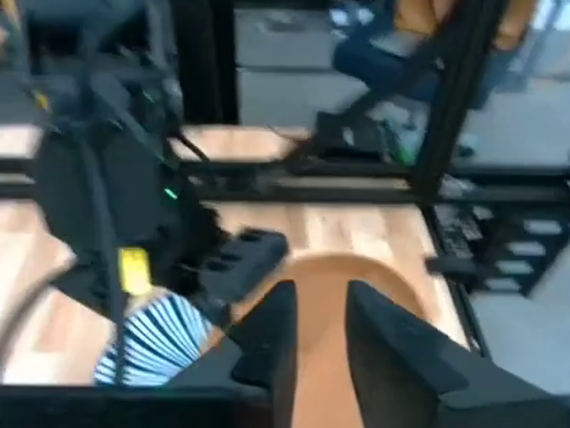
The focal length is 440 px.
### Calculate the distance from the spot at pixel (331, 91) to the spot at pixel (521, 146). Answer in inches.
40.3 inches

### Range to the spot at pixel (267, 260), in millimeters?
267 millimeters

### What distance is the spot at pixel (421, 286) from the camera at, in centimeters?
50.6 centimeters

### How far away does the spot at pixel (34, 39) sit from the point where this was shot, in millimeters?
225 millimeters

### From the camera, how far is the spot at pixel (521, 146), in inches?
82.3 inches

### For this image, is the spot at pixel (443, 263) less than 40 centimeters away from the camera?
no

